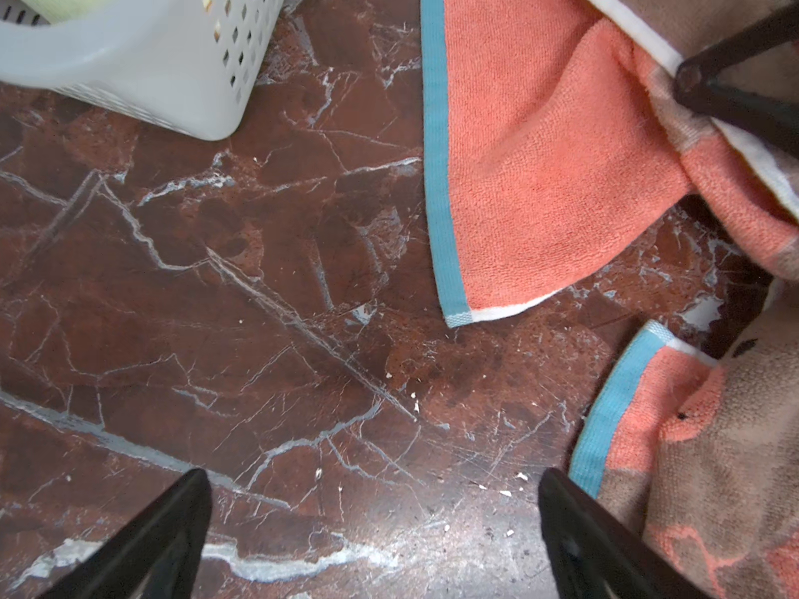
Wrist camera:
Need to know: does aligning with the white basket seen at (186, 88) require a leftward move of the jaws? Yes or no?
yes
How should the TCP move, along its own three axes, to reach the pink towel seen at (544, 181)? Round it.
right by 9cm, up by 6cm, forward by 12cm
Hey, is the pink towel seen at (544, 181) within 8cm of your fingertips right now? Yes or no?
no
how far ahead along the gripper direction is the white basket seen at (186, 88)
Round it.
roughly 9cm
